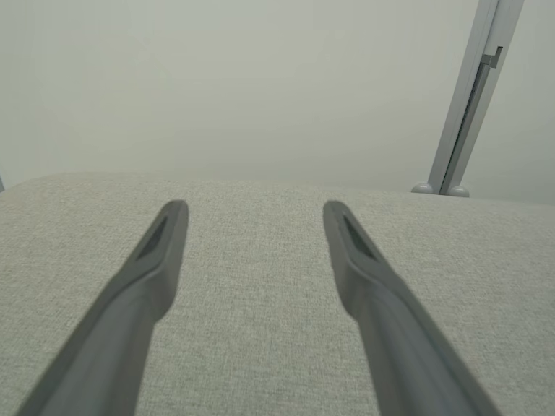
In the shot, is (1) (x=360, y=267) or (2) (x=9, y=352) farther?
(2) (x=9, y=352)

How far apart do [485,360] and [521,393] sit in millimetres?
23

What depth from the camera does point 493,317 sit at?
244 mm

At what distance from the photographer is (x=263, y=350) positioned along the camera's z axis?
21.5cm

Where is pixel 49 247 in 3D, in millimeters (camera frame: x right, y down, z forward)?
(-194, 34, 292)

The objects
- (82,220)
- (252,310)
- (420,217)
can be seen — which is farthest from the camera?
(420,217)

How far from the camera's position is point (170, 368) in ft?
0.666

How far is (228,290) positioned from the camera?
0.833ft

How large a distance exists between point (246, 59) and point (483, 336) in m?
0.543

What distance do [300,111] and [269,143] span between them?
88 millimetres

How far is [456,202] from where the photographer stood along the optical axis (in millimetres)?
403

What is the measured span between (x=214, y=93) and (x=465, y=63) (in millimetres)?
439

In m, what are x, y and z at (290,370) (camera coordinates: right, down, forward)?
(0.007, 0.092, 0.206)

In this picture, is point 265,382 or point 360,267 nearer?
point 360,267

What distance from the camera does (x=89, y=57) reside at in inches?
24.72

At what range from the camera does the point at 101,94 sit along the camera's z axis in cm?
66.5

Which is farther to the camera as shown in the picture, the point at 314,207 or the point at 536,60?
the point at 536,60

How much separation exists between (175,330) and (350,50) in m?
0.534

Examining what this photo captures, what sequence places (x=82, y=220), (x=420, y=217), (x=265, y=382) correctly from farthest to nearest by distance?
(x=420, y=217)
(x=82, y=220)
(x=265, y=382)

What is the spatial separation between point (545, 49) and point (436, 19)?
7.35 inches

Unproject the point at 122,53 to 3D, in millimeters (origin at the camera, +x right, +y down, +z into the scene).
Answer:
(-286, -283, 620)

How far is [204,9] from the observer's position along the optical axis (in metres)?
0.571

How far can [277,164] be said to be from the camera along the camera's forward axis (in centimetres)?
70.9
